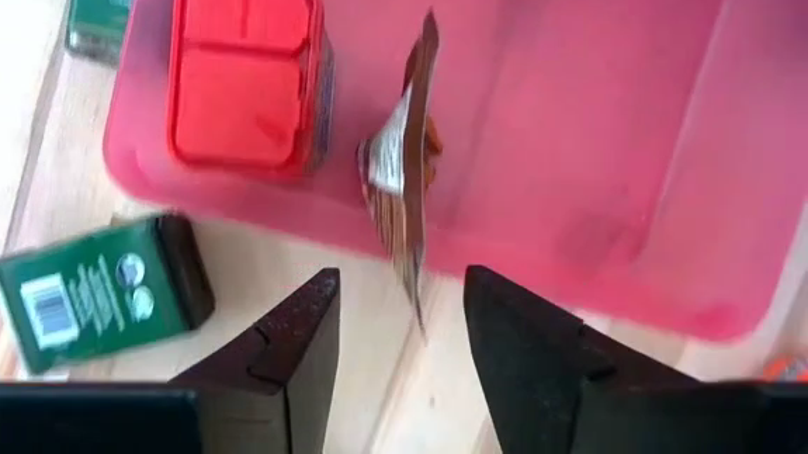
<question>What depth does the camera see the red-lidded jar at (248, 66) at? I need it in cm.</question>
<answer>14.4</answer>
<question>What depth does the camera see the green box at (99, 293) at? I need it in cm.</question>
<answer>20.4</answer>
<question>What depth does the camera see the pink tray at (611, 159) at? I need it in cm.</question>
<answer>22.9</answer>
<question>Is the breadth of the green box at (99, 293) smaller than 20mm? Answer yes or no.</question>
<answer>No</answer>
